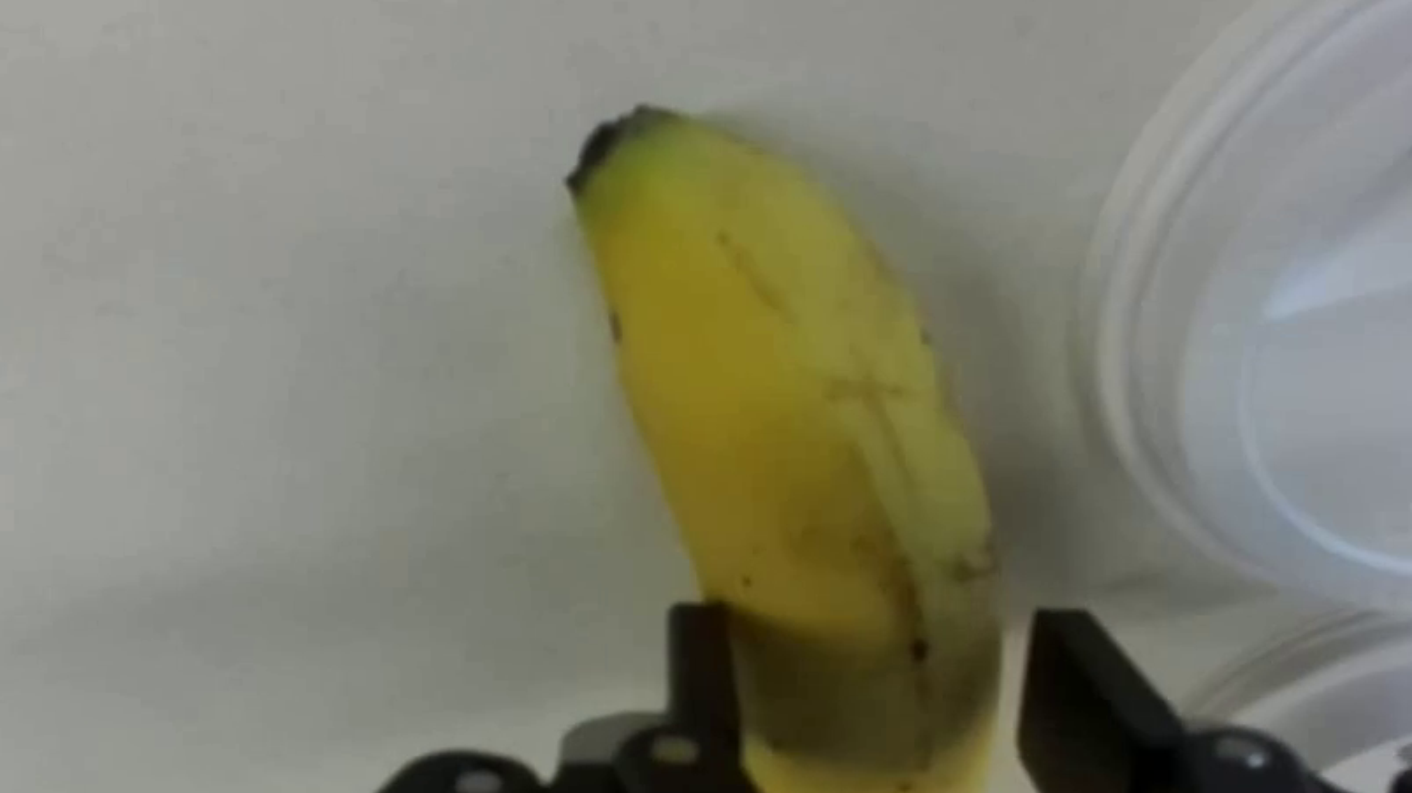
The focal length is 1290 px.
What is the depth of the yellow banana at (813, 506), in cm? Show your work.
Actual size ≈ 3.7 cm
Edge pixels: (686, 548), (972, 455)
Size in the image = √((972 - 686)² + (548 - 455)²) = 301 px
Depth = focal length × actual size / size in the image = 1290 × 3.7 / 301 = 15.9 cm
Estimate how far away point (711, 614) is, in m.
0.161
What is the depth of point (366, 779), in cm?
22.4
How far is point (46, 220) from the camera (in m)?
0.168
